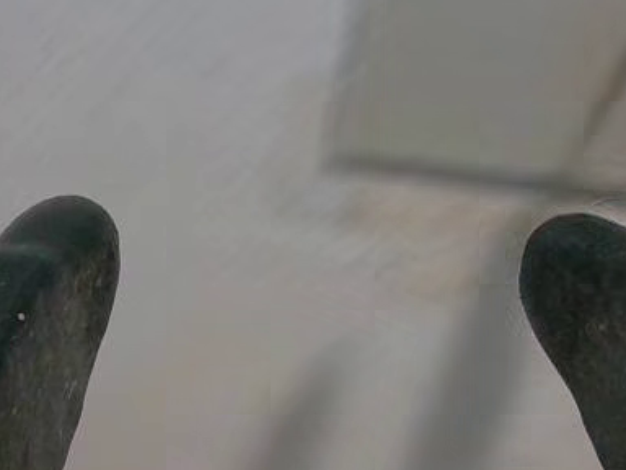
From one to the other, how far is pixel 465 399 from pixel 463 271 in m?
0.058

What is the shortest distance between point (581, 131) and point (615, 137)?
11 mm

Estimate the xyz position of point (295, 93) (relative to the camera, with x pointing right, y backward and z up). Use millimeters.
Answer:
(-5, -204, 44)

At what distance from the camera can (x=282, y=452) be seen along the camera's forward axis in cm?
27.5

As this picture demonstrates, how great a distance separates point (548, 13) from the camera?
19.4 cm

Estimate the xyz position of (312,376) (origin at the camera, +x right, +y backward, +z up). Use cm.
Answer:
(-0.1, -25.7, -5.3)

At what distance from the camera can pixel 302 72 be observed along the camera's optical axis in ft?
0.659

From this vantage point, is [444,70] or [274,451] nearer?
[444,70]

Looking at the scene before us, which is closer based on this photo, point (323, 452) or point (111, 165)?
point (111, 165)

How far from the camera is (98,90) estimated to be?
0.659ft

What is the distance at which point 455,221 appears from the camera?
0.228m

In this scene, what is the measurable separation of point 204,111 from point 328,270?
0.071 meters

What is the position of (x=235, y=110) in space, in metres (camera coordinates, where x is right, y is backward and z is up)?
(-0.024, -0.206, 0.039)

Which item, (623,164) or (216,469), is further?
(216,469)

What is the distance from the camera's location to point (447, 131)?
0.211 meters

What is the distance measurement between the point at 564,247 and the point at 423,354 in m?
0.164

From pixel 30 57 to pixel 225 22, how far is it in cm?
6.2

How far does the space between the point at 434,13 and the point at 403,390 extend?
143 millimetres

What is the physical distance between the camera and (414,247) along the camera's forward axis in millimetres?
232

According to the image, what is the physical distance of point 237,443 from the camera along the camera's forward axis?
0.891ft

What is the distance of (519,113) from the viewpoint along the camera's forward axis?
0.209 m
